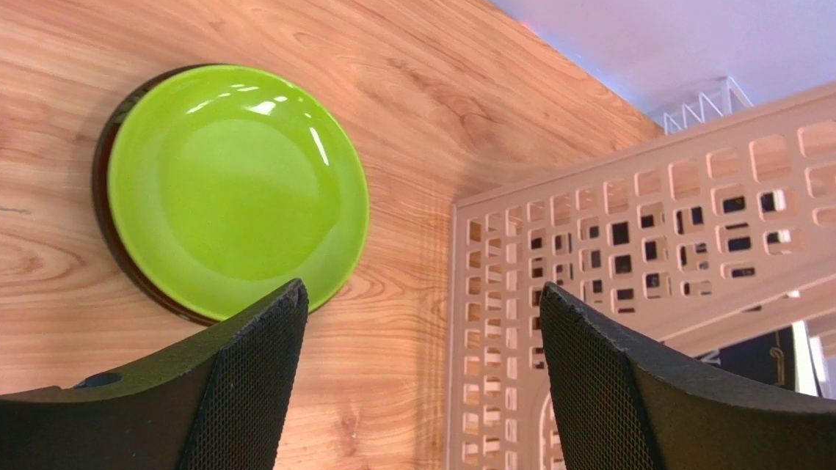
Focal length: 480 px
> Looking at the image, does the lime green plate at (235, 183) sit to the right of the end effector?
No.
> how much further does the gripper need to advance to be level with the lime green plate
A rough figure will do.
About 12 cm.
